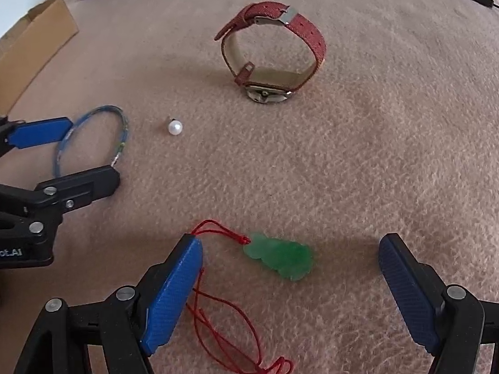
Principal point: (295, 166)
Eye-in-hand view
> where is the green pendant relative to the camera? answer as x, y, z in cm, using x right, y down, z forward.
[0.0, 4.1, 11.3]
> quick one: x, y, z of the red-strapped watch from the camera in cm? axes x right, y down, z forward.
[-1.5, -4.6, 15.9]
